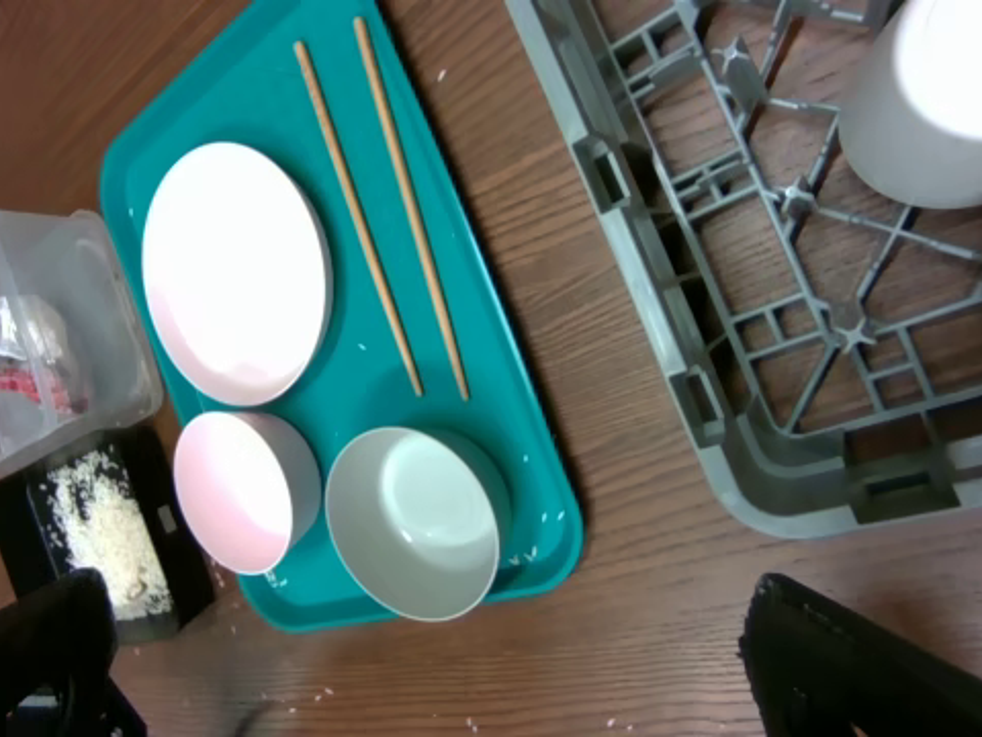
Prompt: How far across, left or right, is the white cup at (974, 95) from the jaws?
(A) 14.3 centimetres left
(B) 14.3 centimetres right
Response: (B)

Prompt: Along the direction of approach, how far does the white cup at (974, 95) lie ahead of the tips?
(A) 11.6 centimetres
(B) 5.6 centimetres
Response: (A)

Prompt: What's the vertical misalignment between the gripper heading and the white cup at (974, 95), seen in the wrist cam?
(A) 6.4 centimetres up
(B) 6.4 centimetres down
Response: (A)

